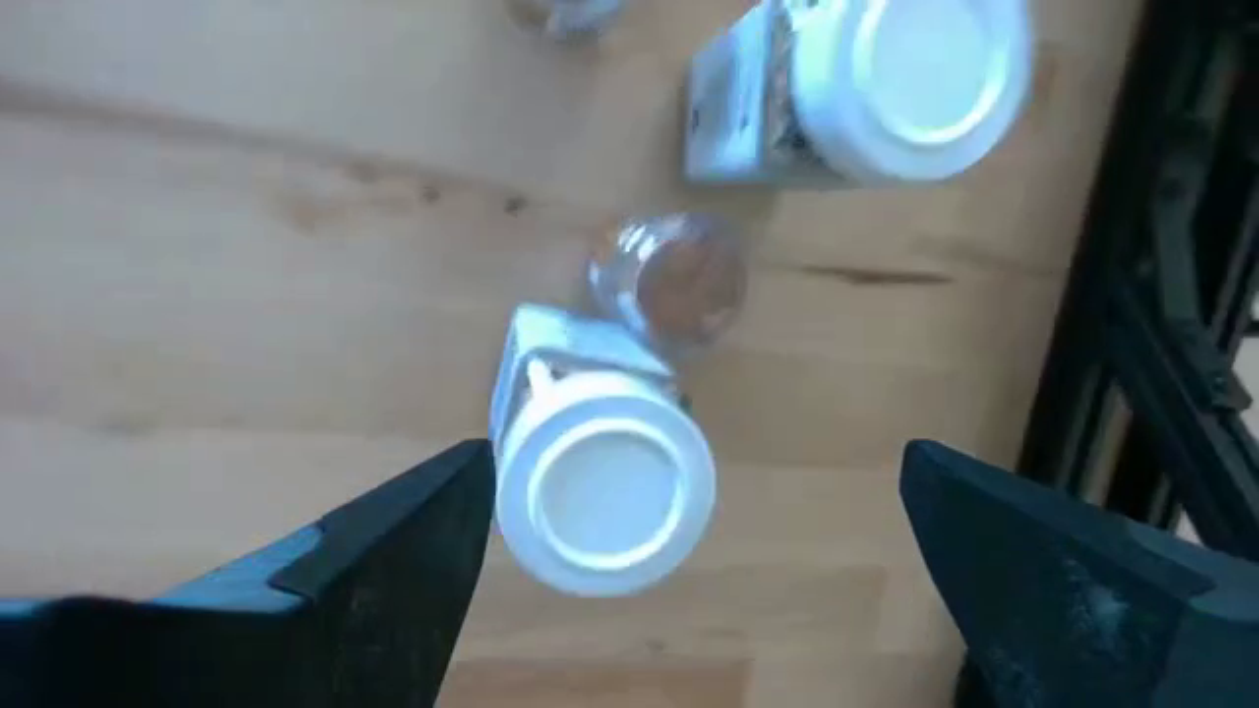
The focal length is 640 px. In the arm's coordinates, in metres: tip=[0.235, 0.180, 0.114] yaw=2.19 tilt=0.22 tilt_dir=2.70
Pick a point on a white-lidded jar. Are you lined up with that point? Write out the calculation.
White-lidded jar: pixel (599, 482)
Going straight down, the gripper lands at: (676, 424)
Gap right in the picture ≈ -0.016 m
Gap up in the picture ≈ -0.011 m
Picture right, in the arm's axes = (cos(yaw), sin(yaw)) = (cos(2.19), sin(2.19)) = (-0.580, 0.814)
Picture up, in the arm's axes = (-sin(yaw), cos(yaw)) = (-0.814, -0.580)
Move = gap right × picture right + gap up × picture up = -0.016 × (-0.580, 0.814) + (-0.011) × (-0.814, -0.580) = (0.018, -0.007) m
Goal = tip + move = (0.235, 0.180) + (0.018, -0.007) = (0.253, 0.173) m
Length of the move = √(0.018² + (-0.007)²) = 0.019 m
Lined up (within 0.02 m)? 0.019 < 0.02, so yes
